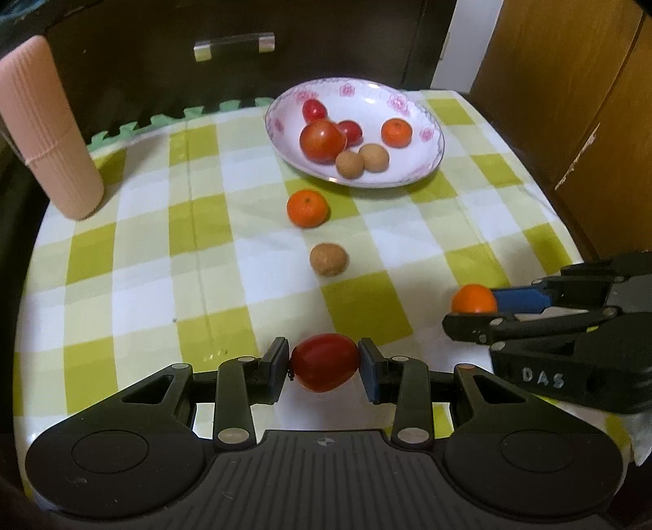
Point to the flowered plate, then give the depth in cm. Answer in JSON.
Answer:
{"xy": [428, 166], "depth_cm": 26.2}

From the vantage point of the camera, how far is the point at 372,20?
0.27 metres

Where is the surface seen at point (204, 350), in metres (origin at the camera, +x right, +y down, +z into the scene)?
(-0.085, 0.054, 0.200)

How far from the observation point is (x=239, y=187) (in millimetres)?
271

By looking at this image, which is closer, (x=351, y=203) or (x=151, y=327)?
(x=151, y=327)

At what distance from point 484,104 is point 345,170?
83.1cm

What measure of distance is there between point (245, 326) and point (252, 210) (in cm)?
10.6

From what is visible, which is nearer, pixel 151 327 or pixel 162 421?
pixel 162 421

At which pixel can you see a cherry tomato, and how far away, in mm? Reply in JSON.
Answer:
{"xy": [351, 131], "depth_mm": 283}

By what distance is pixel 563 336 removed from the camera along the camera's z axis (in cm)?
9.6

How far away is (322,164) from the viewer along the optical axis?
10.99 inches

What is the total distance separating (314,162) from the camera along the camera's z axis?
278 millimetres

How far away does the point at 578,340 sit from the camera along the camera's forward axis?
0.286 ft

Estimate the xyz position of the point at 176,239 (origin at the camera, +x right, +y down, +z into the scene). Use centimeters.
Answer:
(-12.7, -3.0, 23.9)

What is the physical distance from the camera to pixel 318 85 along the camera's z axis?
31.3cm

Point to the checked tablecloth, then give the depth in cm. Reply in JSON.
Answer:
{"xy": [163, 265], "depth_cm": 22.6}

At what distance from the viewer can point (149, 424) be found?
0.06 meters

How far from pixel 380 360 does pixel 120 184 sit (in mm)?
310

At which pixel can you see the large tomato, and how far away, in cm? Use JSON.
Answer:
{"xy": [321, 139], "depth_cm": 25.4}

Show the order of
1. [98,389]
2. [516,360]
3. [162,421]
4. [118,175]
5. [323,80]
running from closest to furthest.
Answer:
[162,421]
[516,360]
[98,389]
[118,175]
[323,80]

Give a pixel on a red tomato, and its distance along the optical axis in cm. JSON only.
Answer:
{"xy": [324, 362], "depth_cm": 13.9}

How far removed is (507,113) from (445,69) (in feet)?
0.76
